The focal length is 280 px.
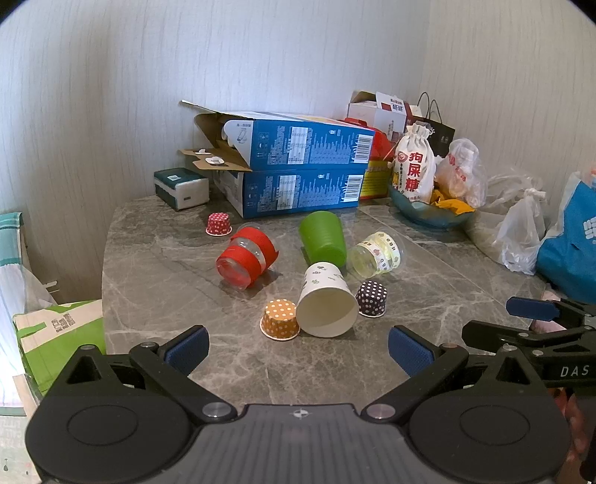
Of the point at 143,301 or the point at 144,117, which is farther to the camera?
the point at 144,117

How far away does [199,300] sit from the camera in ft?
1.135

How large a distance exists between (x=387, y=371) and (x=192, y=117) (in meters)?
0.686

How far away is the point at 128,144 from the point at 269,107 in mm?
395

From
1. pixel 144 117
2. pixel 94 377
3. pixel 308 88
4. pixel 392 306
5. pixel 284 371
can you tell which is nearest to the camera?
pixel 94 377

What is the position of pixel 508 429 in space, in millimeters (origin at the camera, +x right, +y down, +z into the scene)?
(48, 38, 41)

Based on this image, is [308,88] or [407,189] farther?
[308,88]

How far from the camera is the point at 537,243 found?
48.0 cm

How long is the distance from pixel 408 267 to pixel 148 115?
670mm

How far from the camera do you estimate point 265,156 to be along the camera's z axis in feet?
1.599

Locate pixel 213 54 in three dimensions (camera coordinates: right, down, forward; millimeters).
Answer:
(-213, -522, 526)

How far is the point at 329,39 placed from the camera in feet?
2.117

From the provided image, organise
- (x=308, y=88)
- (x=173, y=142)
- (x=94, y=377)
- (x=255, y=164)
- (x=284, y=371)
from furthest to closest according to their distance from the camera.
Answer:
(x=308, y=88) → (x=173, y=142) → (x=255, y=164) → (x=284, y=371) → (x=94, y=377)

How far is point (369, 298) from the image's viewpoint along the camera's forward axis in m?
0.348

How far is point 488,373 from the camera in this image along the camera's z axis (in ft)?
0.215

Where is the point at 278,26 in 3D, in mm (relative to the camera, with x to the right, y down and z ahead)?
(-56, -648, 556)

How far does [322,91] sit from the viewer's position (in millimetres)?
743

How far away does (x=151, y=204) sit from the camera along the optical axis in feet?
1.909

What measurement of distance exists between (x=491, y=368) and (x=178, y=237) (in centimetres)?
49.9

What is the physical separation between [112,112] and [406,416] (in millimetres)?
736

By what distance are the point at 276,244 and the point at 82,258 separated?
0.573 m

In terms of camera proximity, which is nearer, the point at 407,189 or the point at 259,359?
the point at 259,359

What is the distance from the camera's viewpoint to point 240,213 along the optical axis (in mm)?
555
